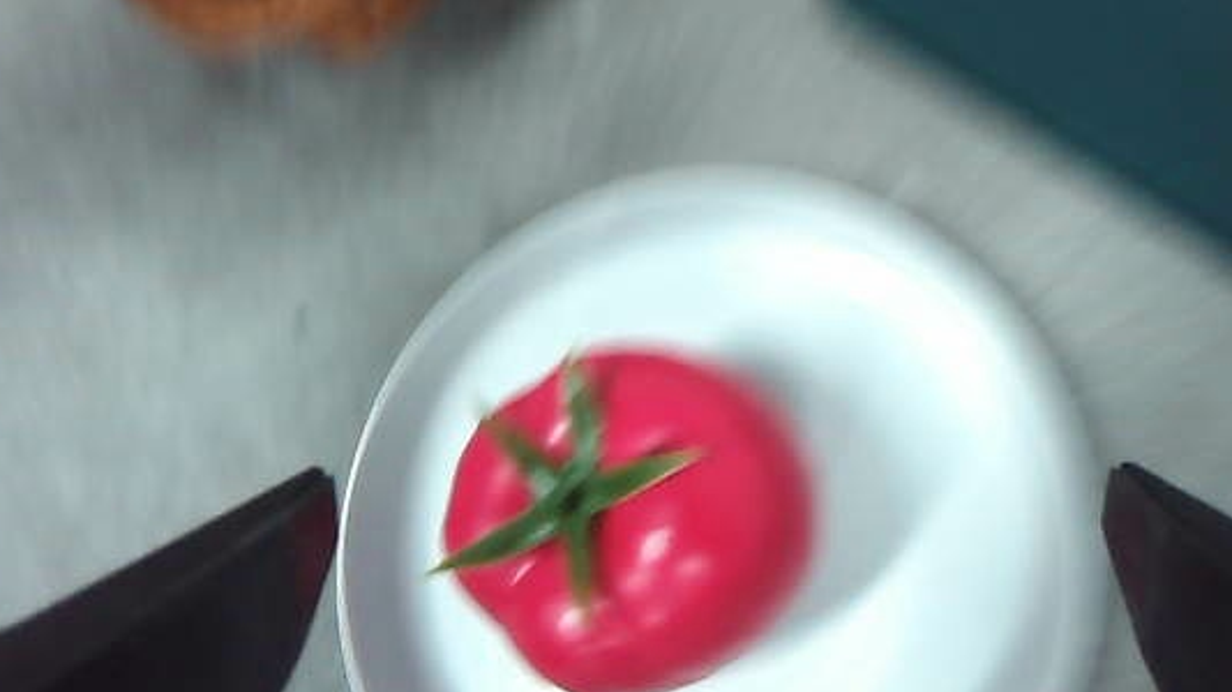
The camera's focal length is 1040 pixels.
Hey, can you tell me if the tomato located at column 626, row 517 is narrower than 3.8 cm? No.
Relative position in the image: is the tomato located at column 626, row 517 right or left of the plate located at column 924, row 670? Left.
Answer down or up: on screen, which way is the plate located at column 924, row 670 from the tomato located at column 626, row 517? Down.
